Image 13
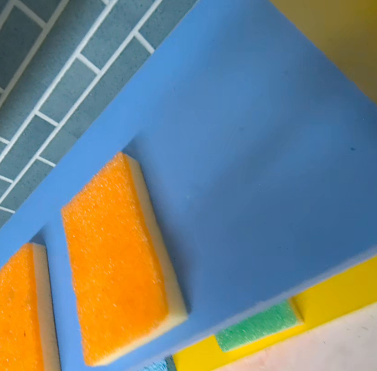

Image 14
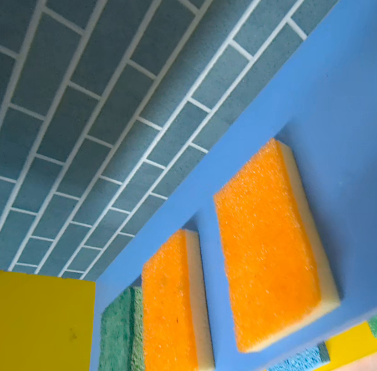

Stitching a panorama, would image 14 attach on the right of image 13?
no
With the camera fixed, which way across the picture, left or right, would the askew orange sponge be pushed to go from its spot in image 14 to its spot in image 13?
left
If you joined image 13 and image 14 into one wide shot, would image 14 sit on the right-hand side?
no
